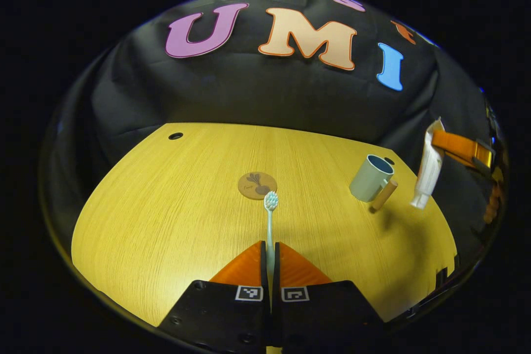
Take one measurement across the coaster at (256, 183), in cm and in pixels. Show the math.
Real size: about 8.0 cm
Opposite edges: (237, 186), (277, 186)
Size in the image = 277 - 237 = 40 px
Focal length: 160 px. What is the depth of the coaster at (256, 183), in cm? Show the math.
Distance = focal length * real size / size in the image = 160 * 8.0 / 40 = 32.0 cm
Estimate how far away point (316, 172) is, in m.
0.379
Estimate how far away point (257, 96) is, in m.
0.472
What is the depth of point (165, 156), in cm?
35.1
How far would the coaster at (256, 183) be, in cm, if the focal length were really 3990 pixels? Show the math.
Distance = focal length * real size / size in the image = 3990 * 8.0 / 40 = 798.0 cm
